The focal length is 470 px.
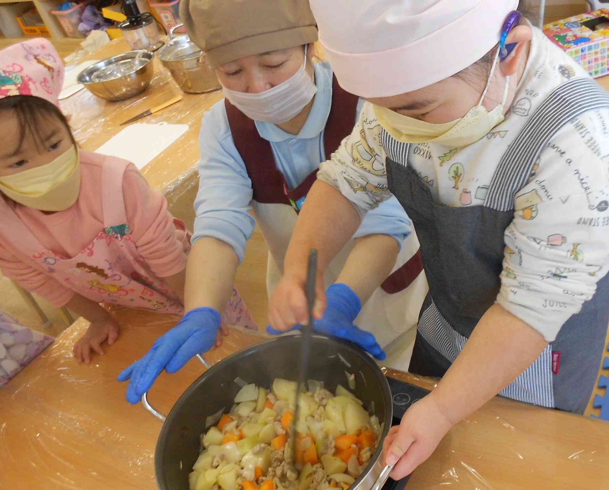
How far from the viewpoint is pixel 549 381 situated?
0.76m

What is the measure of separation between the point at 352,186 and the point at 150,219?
493mm

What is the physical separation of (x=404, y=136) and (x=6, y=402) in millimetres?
891

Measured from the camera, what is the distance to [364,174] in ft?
2.56

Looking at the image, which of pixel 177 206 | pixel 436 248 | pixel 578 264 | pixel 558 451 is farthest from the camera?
pixel 177 206

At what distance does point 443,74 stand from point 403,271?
2.25 ft

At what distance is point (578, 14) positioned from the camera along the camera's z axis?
1712 mm

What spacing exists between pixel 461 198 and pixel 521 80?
0.16m

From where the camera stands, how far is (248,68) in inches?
36.4

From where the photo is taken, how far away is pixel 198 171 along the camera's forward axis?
1269 millimetres

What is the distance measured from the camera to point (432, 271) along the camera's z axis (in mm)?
826

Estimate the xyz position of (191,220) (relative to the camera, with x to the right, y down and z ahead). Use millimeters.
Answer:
(-510, -109, 2146)

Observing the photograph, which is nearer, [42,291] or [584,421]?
[584,421]

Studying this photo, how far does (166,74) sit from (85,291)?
123 centimetres

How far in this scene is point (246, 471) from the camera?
66cm

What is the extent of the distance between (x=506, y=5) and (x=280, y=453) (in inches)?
24.3

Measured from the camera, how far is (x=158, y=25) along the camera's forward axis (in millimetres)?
2750

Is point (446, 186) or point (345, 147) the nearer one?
point (446, 186)

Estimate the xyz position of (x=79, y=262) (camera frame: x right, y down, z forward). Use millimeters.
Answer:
(-496, 39, 1048)

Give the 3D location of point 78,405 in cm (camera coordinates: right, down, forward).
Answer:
(-42, 29, 87)

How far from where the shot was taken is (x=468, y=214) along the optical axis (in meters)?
0.62

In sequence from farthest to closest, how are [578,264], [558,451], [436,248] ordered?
1. [436,248]
2. [558,451]
3. [578,264]

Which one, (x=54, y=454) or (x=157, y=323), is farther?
(x=157, y=323)
